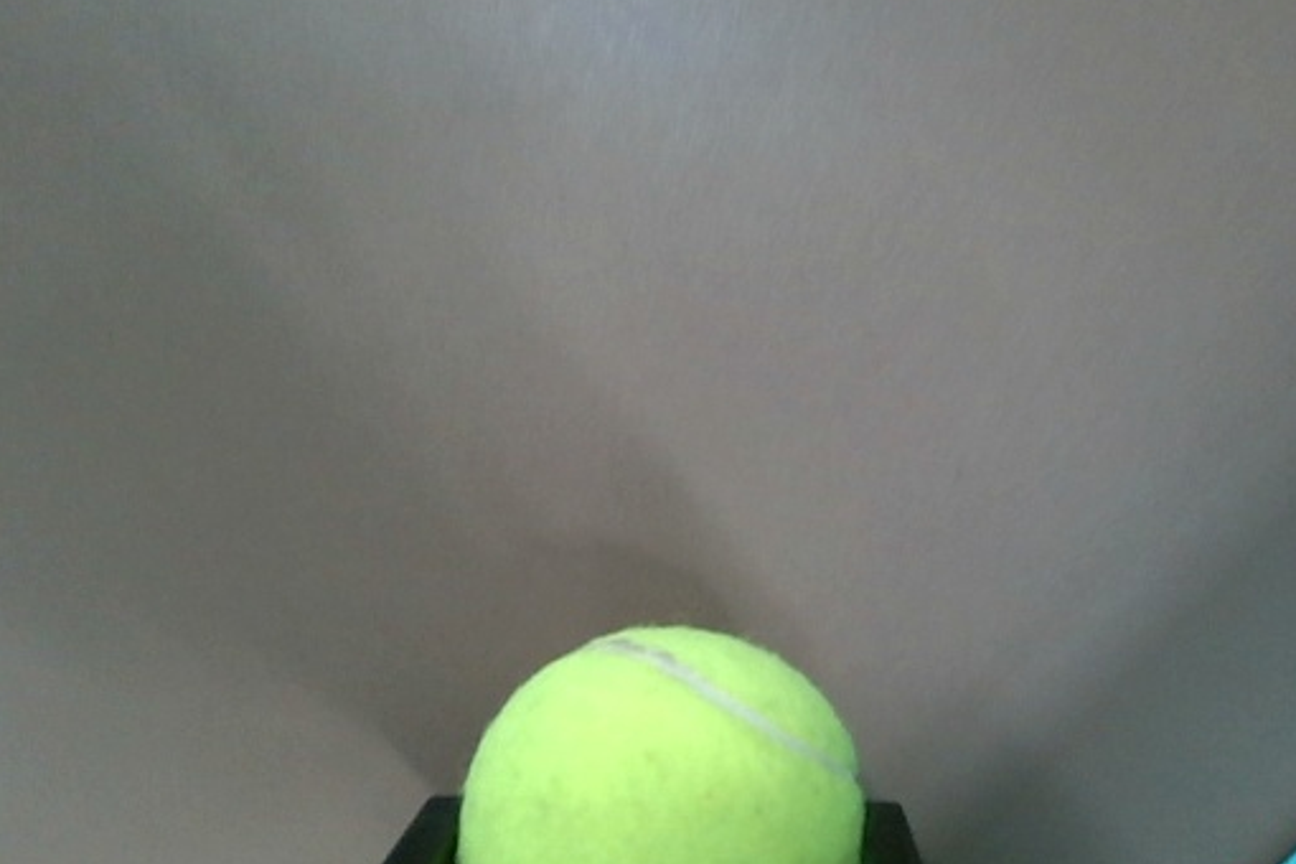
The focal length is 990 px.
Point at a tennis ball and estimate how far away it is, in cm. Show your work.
Location: (664, 811)
Edges: (458, 862), (860, 862)
Apparent span = 860 − 458 = 402 px
True span ≈ 5.7 cm
Depth = focal length × true span / apparent span = 990 × 5.7 / 402 = 14.0 cm
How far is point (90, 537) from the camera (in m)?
0.18
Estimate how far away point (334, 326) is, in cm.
18.1
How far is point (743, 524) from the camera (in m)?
0.18
